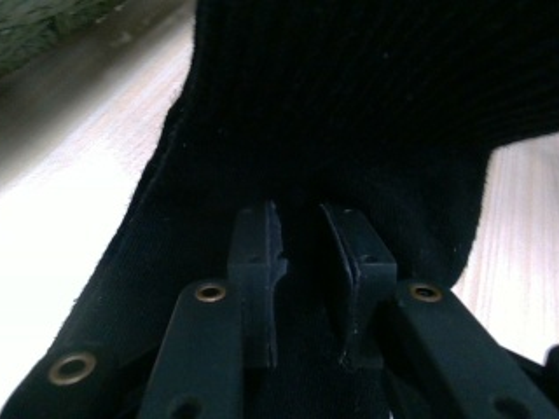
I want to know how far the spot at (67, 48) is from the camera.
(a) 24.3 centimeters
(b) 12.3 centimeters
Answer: (b) 12.3 centimeters
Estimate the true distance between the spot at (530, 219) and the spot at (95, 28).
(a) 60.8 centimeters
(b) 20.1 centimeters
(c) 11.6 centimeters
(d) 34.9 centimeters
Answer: (b) 20.1 centimeters
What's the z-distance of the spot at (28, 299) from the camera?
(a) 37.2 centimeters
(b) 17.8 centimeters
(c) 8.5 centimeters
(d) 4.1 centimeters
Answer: (c) 8.5 centimeters
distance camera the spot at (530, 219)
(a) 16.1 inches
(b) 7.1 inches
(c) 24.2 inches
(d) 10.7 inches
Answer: (b) 7.1 inches
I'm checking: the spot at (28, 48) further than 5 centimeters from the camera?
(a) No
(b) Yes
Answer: (b) Yes
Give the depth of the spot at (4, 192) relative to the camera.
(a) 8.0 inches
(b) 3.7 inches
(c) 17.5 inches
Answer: (b) 3.7 inches
